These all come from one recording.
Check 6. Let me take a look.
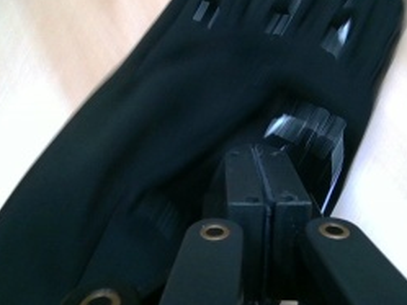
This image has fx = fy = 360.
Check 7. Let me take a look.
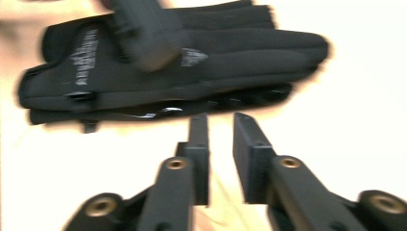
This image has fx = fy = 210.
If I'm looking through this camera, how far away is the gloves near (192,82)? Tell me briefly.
Approximately 15.3 cm.

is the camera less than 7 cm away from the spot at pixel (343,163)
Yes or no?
no

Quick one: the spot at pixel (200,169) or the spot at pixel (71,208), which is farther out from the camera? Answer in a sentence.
The spot at pixel (71,208) sits farther back.

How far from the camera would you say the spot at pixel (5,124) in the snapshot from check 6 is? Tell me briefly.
Somewhere near 15.0 cm.

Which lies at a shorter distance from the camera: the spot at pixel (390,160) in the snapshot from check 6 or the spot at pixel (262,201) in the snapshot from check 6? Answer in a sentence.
The nearer one is the spot at pixel (262,201) in the snapshot from check 6.

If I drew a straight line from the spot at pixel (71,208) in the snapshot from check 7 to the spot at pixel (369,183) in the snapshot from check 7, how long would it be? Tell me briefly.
approx 18.0 cm

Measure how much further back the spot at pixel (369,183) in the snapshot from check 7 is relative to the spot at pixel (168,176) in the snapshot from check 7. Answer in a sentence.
That's about 6.0 cm.

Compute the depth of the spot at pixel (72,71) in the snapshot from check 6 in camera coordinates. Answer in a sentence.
I'd say 15.8 cm.

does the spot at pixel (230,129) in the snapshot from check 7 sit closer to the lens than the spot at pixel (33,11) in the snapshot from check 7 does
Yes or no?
yes

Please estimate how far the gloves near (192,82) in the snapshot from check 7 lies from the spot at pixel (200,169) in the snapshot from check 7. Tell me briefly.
Close to 9.0 cm.

